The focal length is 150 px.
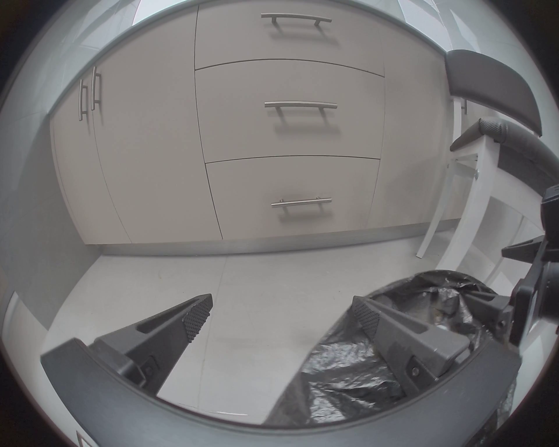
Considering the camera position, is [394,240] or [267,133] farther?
[394,240]

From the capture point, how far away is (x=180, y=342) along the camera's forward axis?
5.5cm

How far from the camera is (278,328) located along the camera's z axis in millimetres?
308

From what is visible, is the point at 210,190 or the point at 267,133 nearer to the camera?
the point at 267,133

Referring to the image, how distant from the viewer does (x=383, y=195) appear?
1.304 ft

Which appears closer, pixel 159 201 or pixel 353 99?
pixel 353 99

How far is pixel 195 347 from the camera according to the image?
0.836ft

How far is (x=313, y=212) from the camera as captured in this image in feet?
1.352

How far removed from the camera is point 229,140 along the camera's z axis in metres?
0.303

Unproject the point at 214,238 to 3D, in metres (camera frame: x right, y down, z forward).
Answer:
(-0.195, 0.045, 0.432)

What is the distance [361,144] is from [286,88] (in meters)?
0.220

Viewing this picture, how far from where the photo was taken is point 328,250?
0.546 m

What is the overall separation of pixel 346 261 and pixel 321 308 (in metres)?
0.206

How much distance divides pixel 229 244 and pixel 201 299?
1.489 ft

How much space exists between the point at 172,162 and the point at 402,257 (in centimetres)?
81.1

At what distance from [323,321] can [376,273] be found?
254 mm

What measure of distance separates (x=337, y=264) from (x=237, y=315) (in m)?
0.346

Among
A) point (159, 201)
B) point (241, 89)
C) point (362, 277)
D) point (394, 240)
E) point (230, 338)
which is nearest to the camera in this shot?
point (241, 89)

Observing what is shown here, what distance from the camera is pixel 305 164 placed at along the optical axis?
13.52 inches

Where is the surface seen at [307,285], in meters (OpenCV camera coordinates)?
(0.082, 0.180, 0.417)

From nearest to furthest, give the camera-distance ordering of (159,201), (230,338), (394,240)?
(230,338)
(159,201)
(394,240)

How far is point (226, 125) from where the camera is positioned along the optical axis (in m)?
0.284

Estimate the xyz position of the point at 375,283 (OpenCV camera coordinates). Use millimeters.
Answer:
(300, 185, 399)
